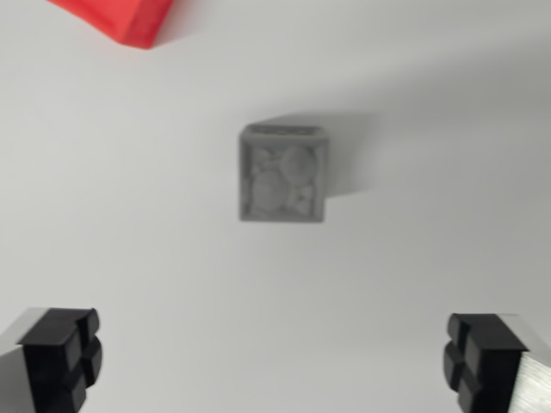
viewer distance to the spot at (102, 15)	9.5 in
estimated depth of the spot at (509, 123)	12.0 in
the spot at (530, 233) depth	12.9 in
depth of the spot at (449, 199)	12.6 in
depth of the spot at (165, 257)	13.2 in
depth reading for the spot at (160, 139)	12.2 in
